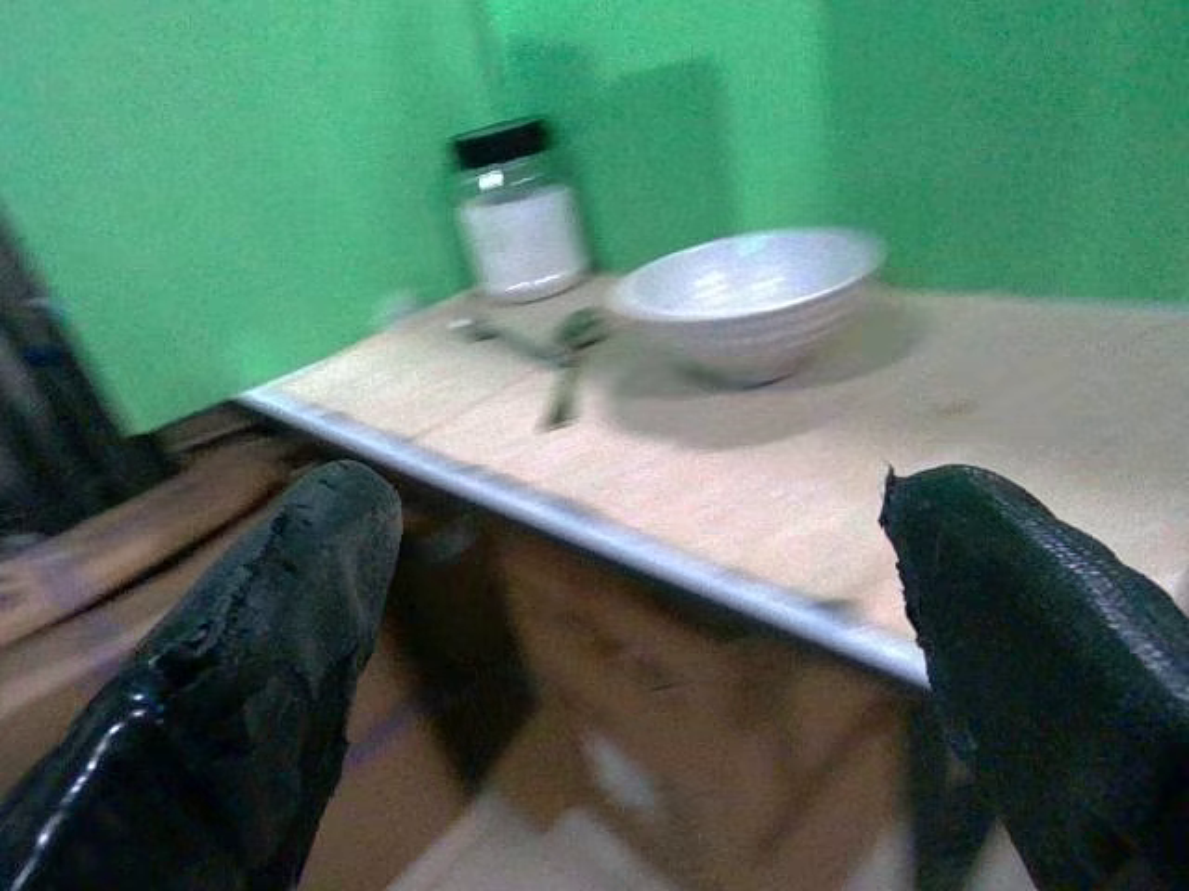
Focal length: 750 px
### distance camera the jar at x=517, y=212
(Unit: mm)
688 mm or so.

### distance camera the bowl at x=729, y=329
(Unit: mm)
397 mm or so.

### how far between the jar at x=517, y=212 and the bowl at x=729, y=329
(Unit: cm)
Around 35.8 cm.

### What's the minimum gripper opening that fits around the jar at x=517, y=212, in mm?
Maybe 113 mm.

